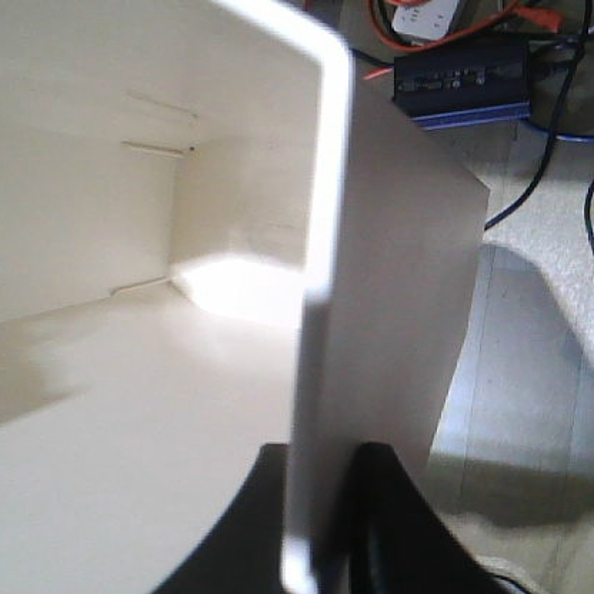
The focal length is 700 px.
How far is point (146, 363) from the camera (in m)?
0.421
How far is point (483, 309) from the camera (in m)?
0.902
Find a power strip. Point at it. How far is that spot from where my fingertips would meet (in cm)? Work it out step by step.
Where the fingertips would meet: at (321, 493), depth: about 12.0 cm
Power strip: at (426, 22), depth: about 91.9 cm
Ahead = object depth - fingertip depth = 91.9 - 12.0 = 79.9 cm
Right of the fingertips: about 13.7 cm
Down from the fingertips: about -41.5 cm
Distance = sqrt(ahead^2 + right^2 + down^2) = sqrt(79.9^2 + 13.7^2 + (-41.5)^2) = 91.1 cm
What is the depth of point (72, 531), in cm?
25.0
